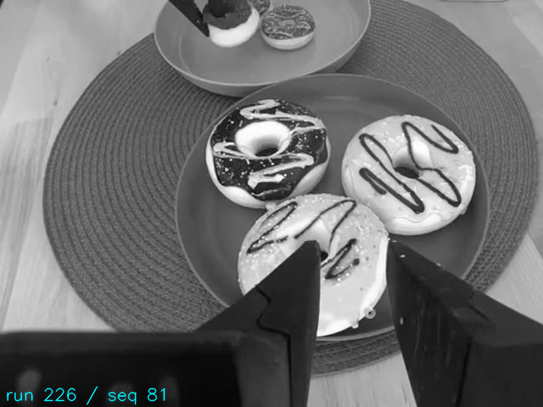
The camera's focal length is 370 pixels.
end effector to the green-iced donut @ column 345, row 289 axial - 5.2 cm
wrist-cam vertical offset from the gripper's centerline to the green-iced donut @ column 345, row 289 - down: 4.3 cm
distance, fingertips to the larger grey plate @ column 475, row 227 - 13.3 cm
